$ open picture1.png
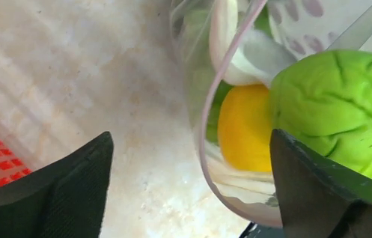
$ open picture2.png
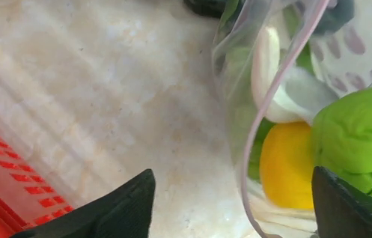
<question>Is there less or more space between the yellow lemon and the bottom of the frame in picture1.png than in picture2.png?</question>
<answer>More</answer>
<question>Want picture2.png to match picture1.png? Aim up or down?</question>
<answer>Down</answer>
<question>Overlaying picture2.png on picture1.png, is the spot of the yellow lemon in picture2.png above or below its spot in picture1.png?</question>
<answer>Below</answer>
